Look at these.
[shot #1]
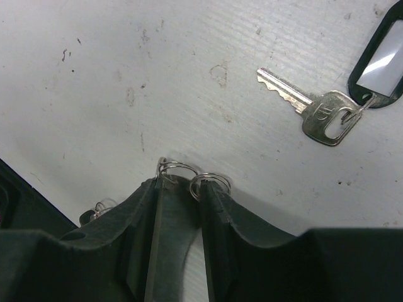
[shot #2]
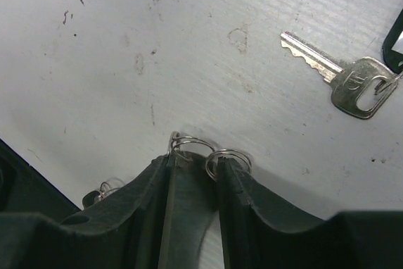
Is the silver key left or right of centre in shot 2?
Right.
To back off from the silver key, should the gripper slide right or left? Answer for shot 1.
Left.
